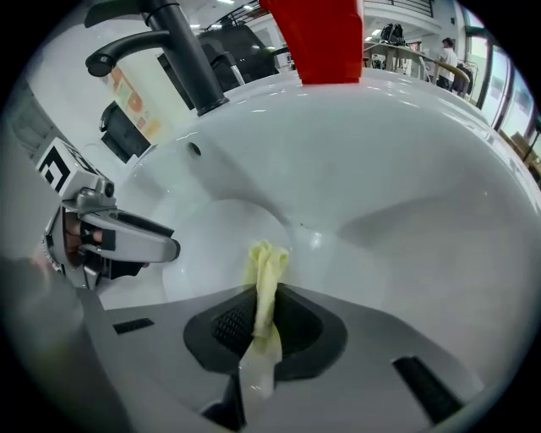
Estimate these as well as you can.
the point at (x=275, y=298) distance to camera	9.4 cm
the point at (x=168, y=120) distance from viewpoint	13.7 cm
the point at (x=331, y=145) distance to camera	7.7 cm
